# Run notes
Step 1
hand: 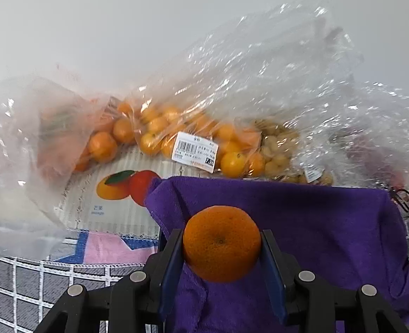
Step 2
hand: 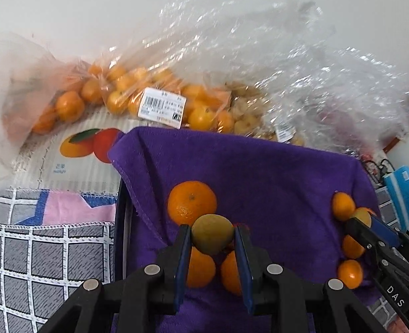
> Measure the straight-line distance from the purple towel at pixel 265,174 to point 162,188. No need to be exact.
~12 cm
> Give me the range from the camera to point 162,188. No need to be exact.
~19 cm
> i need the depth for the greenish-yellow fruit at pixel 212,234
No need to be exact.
~11 cm
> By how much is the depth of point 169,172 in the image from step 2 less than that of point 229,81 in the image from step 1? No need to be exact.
3 cm
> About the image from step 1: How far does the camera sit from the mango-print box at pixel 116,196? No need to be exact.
~24 cm
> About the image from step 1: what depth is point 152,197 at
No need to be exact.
~21 cm
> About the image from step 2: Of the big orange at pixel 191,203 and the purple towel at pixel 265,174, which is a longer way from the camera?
the purple towel
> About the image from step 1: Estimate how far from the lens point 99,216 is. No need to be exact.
~22 cm
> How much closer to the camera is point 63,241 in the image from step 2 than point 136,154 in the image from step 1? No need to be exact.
14 cm
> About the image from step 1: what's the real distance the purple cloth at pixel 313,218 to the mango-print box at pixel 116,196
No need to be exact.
~24 cm
